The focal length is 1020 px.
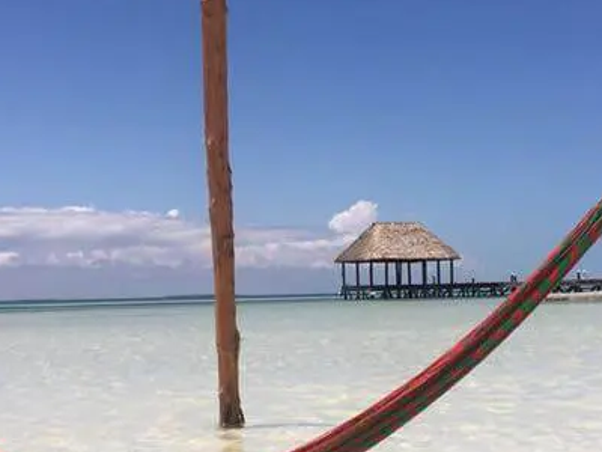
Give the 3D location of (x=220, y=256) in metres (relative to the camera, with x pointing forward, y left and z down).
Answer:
(7.06, 0.56, 0.21)

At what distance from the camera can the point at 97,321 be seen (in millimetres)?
36075

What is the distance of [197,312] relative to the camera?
167 feet

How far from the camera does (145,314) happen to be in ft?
162

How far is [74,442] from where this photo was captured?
7.06m

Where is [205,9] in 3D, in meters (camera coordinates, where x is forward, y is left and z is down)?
(7.01, 0.65, -1.46)

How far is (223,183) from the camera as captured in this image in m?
7.05

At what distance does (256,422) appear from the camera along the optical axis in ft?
25.6

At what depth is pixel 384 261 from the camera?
4331cm

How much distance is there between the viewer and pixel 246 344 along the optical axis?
61.4 ft

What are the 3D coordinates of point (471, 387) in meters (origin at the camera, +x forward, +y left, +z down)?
(9.66, -1.62, 1.54)

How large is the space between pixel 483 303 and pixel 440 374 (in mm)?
45516

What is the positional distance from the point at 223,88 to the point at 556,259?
171 inches

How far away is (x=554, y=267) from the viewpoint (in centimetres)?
301
